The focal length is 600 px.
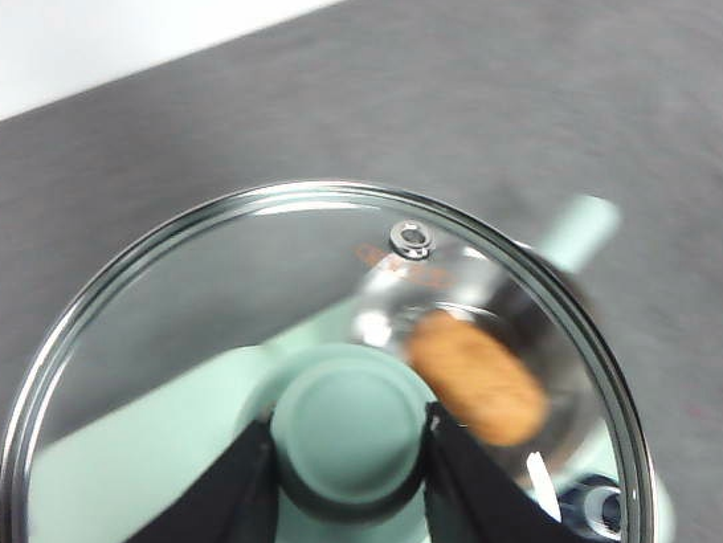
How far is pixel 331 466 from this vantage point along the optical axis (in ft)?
0.34

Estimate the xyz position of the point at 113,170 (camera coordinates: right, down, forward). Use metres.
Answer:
(-0.216, -0.088, 0.522)

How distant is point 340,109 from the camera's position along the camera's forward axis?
57.9 centimetres

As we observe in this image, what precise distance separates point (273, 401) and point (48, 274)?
0.42 meters

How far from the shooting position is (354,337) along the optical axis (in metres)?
0.17

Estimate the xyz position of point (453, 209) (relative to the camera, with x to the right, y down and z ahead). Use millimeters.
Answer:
(27, -18, 178)

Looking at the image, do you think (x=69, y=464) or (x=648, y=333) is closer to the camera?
(x=69, y=464)

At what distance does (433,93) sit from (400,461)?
0.55 meters

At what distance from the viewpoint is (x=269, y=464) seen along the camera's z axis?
0.341 ft

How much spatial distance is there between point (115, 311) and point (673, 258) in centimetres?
52.8

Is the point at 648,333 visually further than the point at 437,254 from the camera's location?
Yes

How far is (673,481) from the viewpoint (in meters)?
0.47

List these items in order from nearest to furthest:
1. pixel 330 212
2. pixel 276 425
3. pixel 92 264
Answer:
pixel 276 425, pixel 330 212, pixel 92 264

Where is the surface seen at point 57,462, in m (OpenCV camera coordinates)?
(-0.076, 0.048, 0.150)

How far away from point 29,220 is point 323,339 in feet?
1.38

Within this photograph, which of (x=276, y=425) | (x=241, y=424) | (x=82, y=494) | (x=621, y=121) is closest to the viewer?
(x=276, y=425)

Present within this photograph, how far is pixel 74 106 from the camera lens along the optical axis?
54.7 cm

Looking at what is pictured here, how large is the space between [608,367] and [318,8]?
56.7cm

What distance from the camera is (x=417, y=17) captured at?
0.64 metres

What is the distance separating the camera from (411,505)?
0.11 m

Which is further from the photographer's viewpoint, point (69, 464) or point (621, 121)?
point (621, 121)

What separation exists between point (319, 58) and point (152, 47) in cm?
15.7

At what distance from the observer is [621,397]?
0.528 feet
